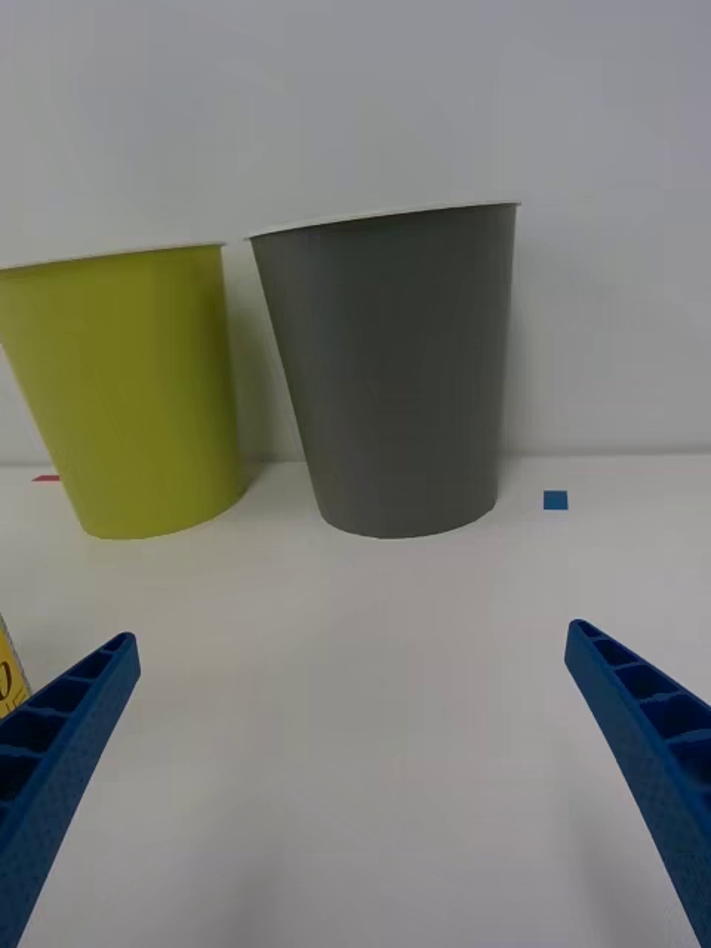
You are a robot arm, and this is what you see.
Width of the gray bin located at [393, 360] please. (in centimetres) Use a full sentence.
From the image, the width of the gray bin located at [393, 360] is estimated at 16.2 cm.
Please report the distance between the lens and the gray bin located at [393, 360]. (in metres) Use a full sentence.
The gray bin located at [393, 360] has a depth from the camera of 0.391 m.
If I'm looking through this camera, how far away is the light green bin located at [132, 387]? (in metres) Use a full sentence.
Looking through the camera, the light green bin located at [132, 387] is about 0.449 m away.
